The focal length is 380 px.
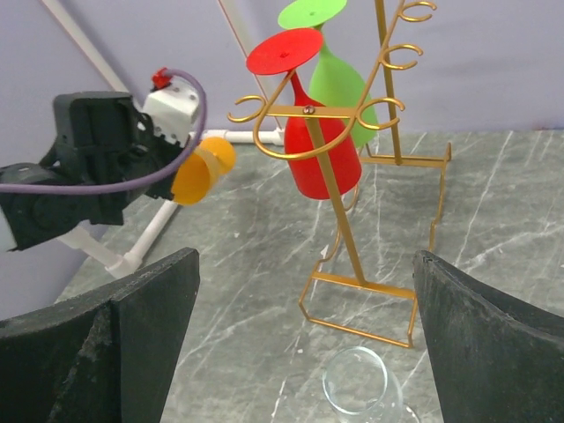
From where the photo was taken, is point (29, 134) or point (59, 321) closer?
point (59, 321)

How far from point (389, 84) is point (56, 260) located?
715 millimetres

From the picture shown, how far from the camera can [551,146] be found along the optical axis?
59.1 centimetres

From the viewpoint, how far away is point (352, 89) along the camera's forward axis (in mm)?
443

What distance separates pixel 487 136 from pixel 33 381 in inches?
28.81

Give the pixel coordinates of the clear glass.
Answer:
(361, 393)

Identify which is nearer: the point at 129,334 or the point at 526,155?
the point at 129,334

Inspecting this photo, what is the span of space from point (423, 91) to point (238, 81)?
37.0cm

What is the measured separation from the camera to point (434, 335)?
118 mm

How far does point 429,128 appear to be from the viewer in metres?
0.709

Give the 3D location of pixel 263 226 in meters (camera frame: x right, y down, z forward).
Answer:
(-0.031, 0.026, 0.703)

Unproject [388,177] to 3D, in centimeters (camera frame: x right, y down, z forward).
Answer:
(19.1, -6.1, 67.3)

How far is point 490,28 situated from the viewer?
0.544 m

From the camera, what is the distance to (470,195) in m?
0.588

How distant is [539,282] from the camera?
1.534 feet

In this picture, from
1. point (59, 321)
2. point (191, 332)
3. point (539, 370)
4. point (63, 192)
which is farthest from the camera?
point (191, 332)

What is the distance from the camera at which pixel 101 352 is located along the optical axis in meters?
0.089

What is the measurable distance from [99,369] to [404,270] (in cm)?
51.3
